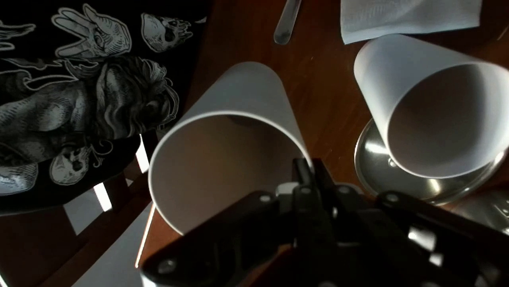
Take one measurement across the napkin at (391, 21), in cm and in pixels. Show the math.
Physical span ≈ 14.5 cm
Edge pixels: (340, 21), (479, 21)
Span in the image = 479 - 340 = 139 px
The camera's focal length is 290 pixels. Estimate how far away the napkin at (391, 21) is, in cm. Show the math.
Depth = focal length · physical span / span in the image = 290 · 14.5 / 139 = 30.3 cm
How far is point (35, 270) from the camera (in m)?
0.331
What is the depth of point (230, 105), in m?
0.150
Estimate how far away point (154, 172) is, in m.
0.161
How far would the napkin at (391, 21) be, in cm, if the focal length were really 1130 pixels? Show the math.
Depth = focal length · physical span / span in the image = 1130 · 14.5 / 139 = 117.9 cm
